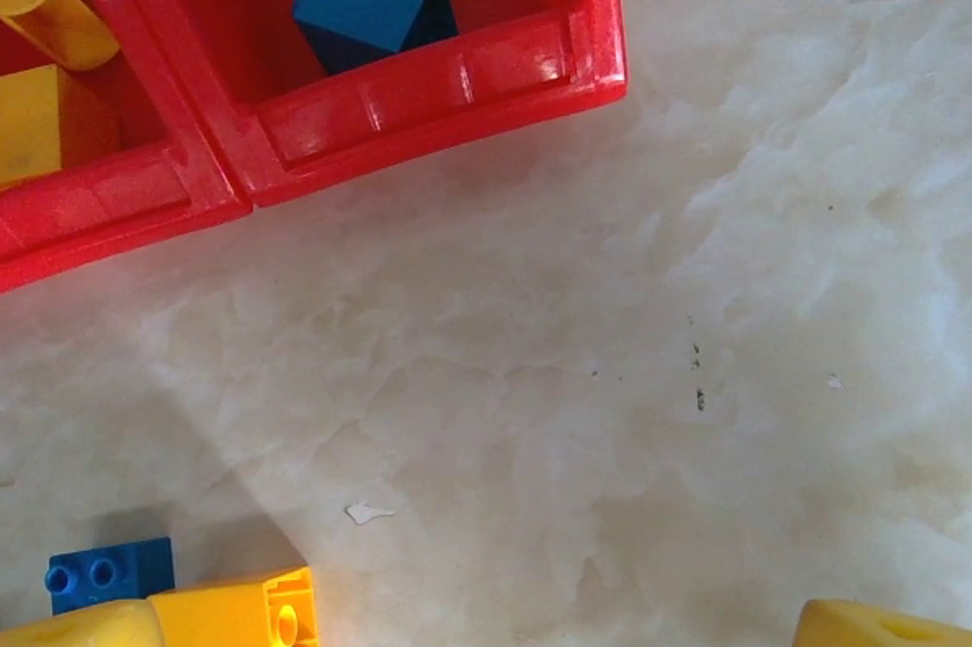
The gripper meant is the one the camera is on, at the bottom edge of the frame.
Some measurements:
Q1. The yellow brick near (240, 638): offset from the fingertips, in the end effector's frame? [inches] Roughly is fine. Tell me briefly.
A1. It's 3 inches left, 3 inches down and 3 inches forward.

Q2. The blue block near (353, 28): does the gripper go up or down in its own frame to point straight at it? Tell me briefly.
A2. It's up.

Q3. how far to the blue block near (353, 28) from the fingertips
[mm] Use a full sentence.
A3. The Euclidean distance from the gripper fingertips to the blue block near (353, 28) is 183 millimetres.

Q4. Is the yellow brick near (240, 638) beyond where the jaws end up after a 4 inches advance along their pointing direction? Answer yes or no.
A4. no

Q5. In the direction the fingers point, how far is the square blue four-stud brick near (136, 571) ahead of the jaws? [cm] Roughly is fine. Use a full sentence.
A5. Along the gripper's pointing direction, the square blue four-stud brick near (136, 571) lies ahead of the fingertips by 9 centimetres.

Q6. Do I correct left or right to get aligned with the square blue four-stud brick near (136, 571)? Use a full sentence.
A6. In this image, the square blue four-stud brick near (136, 571) sits on the gripper's left.

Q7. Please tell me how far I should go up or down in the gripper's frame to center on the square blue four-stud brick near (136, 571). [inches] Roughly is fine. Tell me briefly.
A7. Move the gripper 3 inches down.

